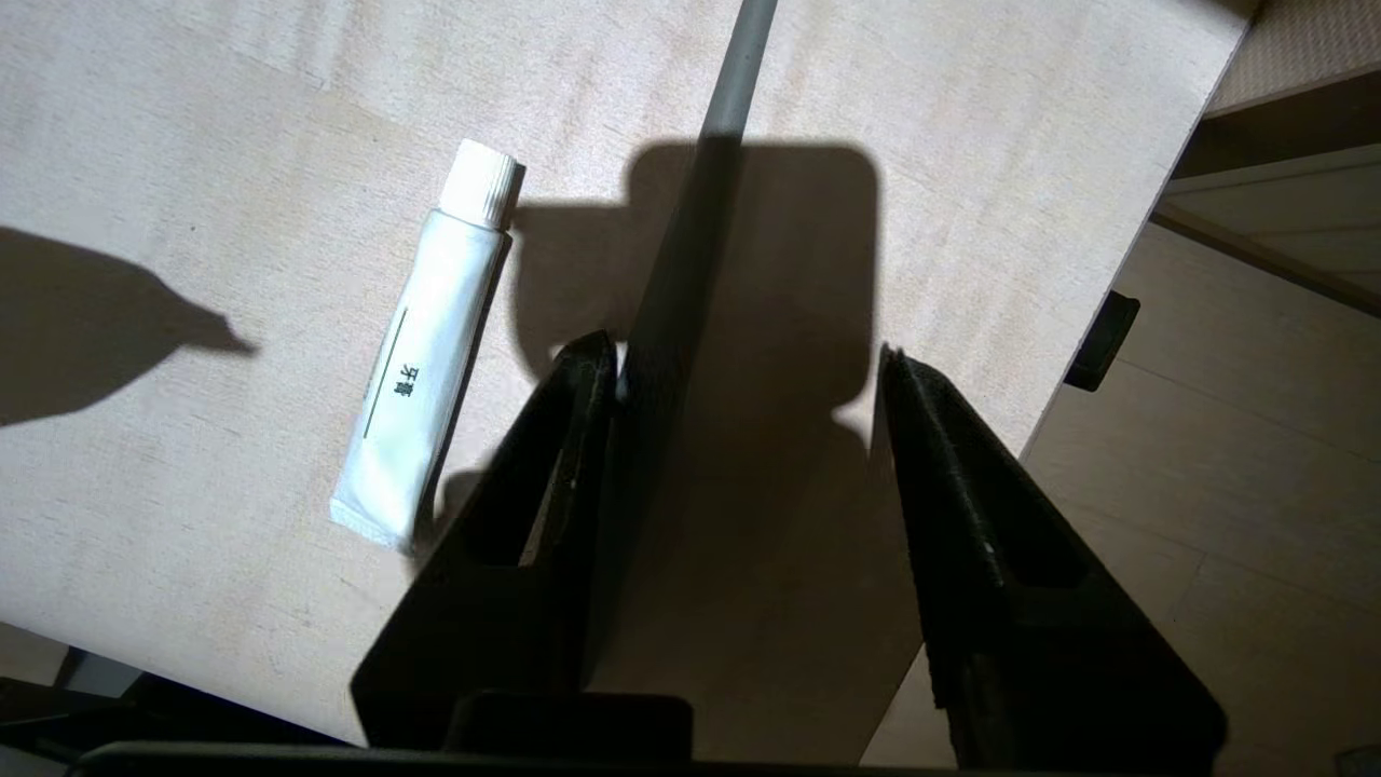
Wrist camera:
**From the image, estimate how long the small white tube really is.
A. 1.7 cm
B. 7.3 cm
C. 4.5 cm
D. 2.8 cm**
B

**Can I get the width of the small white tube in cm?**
1.5 cm.

